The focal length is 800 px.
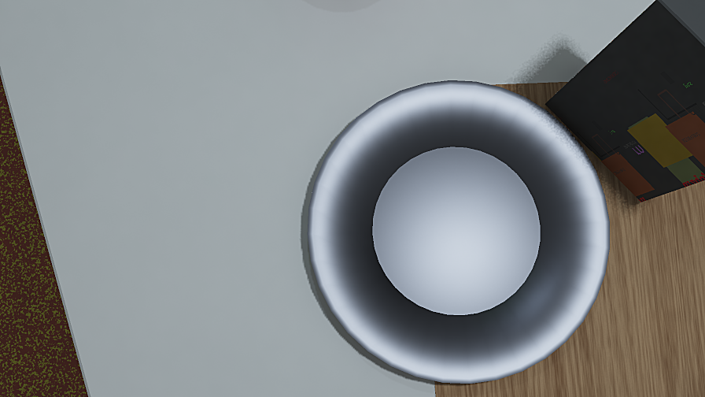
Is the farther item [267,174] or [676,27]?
[267,174]

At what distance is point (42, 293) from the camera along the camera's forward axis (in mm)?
1193

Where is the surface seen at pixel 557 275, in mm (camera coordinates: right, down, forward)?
(124, 46, 483)

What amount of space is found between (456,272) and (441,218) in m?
0.034

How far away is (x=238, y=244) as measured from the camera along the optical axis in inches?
19.24

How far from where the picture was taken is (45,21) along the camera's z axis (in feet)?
1.653

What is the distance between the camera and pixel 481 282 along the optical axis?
1.597 ft

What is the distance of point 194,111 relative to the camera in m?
0.499

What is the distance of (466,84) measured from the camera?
0.493m

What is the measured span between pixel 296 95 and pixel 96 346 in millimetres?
195

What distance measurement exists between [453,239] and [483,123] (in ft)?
0.243

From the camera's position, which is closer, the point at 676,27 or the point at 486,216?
the point at 676,27

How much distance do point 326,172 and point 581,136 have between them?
161 millimetres

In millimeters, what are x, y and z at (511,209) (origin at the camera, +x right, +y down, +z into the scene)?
(98, 7, 494)

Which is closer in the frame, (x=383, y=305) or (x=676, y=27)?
(x=676, y=27)

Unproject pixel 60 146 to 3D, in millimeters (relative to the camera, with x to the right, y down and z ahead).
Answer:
(-180, -32, 493)

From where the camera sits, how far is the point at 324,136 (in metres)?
0.500

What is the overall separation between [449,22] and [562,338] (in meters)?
0.209

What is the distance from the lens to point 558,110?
0.499m

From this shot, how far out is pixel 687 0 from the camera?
0.338 metres

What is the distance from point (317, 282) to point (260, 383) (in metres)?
0.070
